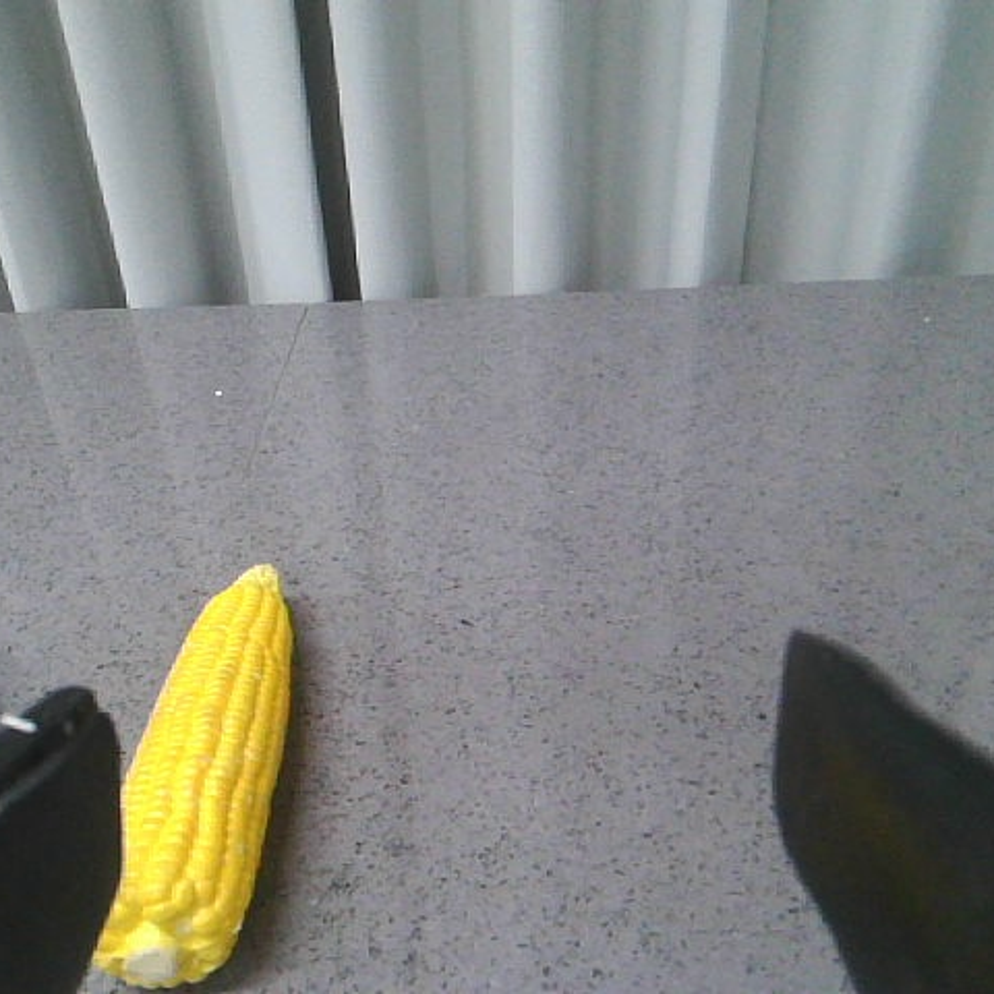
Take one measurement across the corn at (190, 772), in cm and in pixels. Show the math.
Physical size ≈ 4.6 cm
Opposite edges: (134, 760), (274, 790)
Size in pixels = √((274 − 134)² + (790 − 760)²) = 143 px
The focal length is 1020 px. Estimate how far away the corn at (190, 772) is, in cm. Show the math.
Depth = focal length × physical size / size in pixels = 1020 × 4.6 / 143 = 32.8 cm
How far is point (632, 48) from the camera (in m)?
0.669
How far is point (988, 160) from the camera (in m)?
0.702
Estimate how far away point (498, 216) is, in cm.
73.1
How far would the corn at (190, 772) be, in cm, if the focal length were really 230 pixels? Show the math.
Depth = focal length × physical size / size in pixels = 230 × 4.6 / 143 = 7.4 cm
